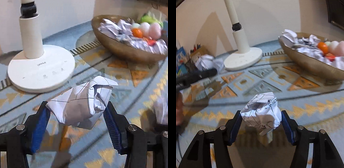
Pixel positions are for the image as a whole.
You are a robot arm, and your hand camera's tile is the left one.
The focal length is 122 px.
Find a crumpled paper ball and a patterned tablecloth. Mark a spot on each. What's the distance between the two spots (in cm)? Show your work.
Crumpled paper ball: at (84, 102), depth ~ 10.0 cm
Patterned tablecloth: at (117, 162), depth ~ 13.3 cm
Offset in the image plane ~ 11.7 cm
Depth offset = 13.3 - 10.0 = 3.3 cm
Total distance = sqrt(offset in the image plane**2 + depth offset**2) = sqrt(11.7**2 + 3.3**2) = 12.2 cm
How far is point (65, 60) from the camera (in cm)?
27.6
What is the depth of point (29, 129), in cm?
7.5
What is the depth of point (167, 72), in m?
0.291
